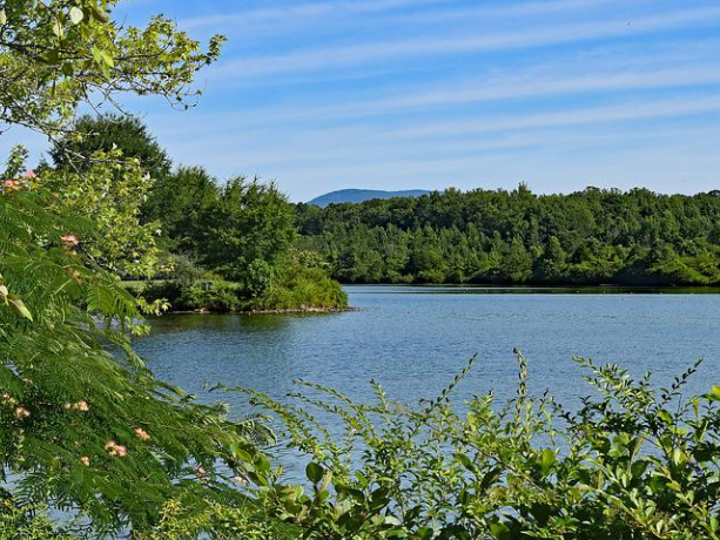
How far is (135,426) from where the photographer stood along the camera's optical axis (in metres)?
5.23

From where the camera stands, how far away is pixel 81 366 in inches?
192

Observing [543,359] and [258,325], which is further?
[258,325]

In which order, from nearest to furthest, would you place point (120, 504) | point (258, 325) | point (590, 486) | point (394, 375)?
point (590, 486) → point (120, 504) → point (394, 375) → point (258, 325)

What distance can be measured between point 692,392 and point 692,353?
9.41m

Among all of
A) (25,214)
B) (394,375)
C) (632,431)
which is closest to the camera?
(632,431)

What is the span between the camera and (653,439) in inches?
113

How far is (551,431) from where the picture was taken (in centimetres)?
306

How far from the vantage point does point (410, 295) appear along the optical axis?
70.0 meters

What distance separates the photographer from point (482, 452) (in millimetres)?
2763

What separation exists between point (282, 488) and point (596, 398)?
14.8 metres

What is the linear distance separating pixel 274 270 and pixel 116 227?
1412 inches

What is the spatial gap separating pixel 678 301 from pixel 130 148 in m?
32.9

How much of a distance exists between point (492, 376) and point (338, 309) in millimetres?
27542

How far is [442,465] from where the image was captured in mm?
2954

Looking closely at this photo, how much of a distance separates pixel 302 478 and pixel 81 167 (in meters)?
6.61

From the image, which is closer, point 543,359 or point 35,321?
point 35,321

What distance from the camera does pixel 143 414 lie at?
5.28m

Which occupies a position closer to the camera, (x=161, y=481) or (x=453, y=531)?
(x=453, y=531)

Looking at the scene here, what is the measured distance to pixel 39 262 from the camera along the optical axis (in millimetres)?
4816

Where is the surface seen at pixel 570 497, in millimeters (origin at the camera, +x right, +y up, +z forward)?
(545, -589, 2486)

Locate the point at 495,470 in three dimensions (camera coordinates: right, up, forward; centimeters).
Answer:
(38, -56, 269)

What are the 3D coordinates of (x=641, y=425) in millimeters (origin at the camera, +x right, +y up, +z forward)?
(840, -464, 2849)
